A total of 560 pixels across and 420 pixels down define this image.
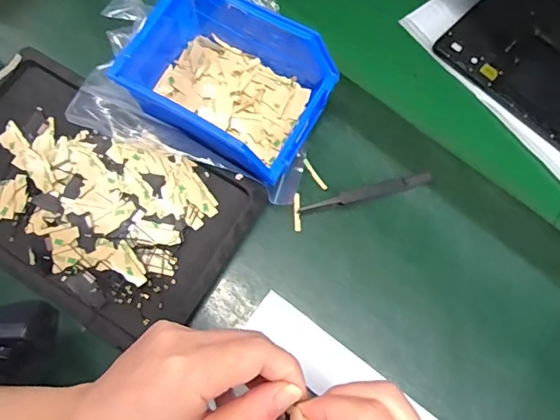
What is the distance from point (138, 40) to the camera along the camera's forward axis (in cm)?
33.7

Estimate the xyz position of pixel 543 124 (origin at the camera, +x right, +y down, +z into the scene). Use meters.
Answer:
(0.231, -0.076, 0.432)

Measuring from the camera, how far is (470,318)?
366 millimetres

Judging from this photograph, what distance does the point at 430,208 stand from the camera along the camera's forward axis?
386mm

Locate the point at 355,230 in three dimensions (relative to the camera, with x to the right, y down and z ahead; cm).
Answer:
(5.9, 1.6, 37.8)

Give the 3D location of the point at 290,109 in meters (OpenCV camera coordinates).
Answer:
(0.008, -0.084, 0.390)

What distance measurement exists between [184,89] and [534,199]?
1.013 ft

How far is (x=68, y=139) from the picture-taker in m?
0.381

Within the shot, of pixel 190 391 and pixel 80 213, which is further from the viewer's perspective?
pixel 80 213

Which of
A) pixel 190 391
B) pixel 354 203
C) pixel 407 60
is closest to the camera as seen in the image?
pixel 190 391

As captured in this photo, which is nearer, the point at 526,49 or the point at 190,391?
the point at 190,391

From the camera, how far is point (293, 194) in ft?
1.252

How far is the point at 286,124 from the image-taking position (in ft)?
1.272

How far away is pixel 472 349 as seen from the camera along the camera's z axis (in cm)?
36.3

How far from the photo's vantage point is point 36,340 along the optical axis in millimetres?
268

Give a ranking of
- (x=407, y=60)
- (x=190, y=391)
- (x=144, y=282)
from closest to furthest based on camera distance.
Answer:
(x=190, y=391) → (x=144, y=282) → (x=407, y=60)

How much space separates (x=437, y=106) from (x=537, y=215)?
0.123 m

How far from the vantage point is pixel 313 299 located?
14.33 inches

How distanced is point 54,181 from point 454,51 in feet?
1.227

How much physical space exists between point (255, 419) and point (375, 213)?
0.207 metres

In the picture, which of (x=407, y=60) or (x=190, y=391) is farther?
(x=407, y=60)

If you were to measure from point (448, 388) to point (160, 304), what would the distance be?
220mm

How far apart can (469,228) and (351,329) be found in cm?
12.3
